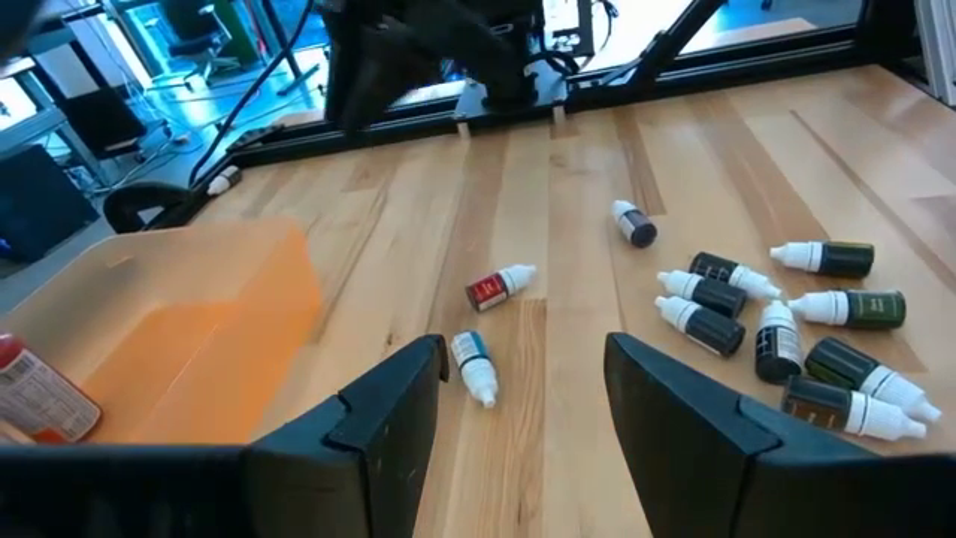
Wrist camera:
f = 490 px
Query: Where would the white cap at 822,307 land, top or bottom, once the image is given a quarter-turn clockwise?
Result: bottom
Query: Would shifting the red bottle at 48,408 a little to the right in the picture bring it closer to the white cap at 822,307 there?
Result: yes
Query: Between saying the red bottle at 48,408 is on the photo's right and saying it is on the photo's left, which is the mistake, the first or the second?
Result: the first
